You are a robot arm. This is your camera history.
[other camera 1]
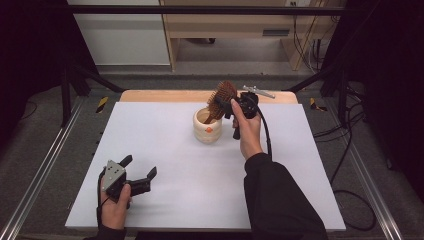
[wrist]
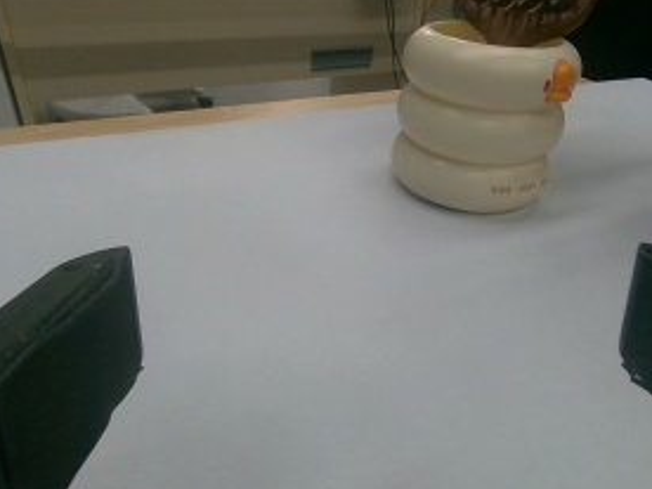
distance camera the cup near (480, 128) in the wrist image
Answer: ~28.2 centimetres
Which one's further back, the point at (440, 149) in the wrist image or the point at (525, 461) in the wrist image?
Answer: the point at (440, 149) in the wrist image
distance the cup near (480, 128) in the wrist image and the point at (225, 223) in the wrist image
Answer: ~15.2 centimetres
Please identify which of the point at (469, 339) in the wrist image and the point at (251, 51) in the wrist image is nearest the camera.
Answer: the point at (469, 339) in the wrist image
